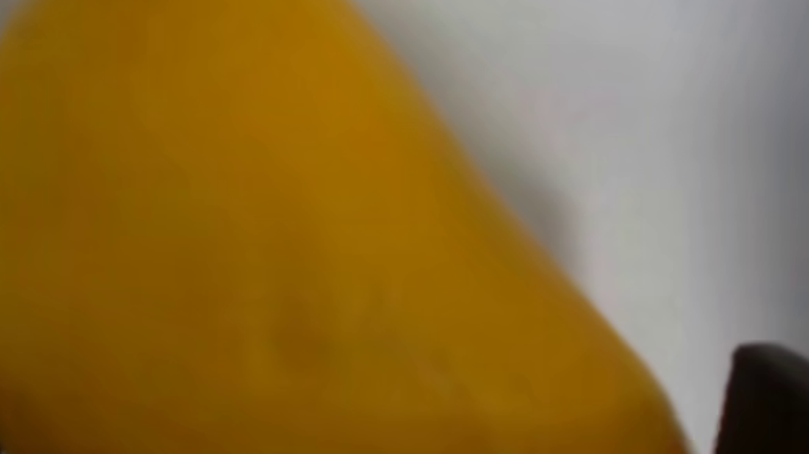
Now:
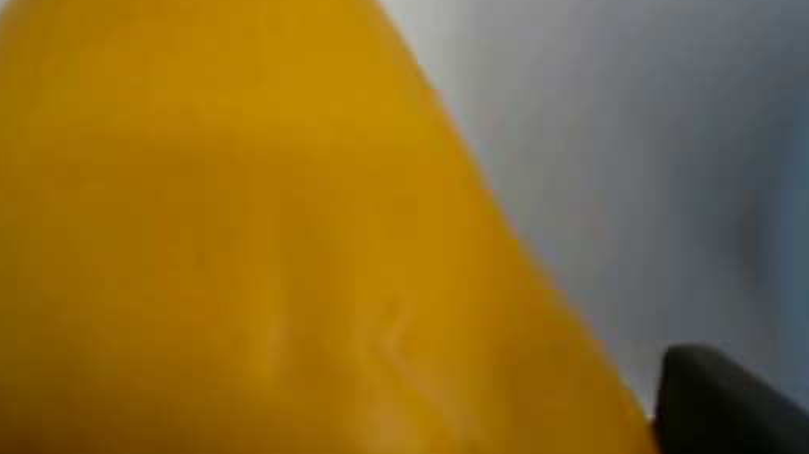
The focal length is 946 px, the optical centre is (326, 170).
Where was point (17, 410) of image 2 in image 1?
on the gripper
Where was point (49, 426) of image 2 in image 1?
on the gripper
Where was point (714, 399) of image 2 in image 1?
on the gripper
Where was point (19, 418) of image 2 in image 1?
on the gripper
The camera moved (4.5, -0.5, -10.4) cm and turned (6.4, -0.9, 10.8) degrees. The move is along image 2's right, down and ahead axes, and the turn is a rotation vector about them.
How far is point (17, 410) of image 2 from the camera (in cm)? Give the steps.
In image 1: it moves with the camera, so can't triangulate
Estimated depth ≈ 8.1 cm
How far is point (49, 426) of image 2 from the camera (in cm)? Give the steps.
In image 1: it moves with the camera, so can't triangulate
Estimated depth ≈ 7.9 cm
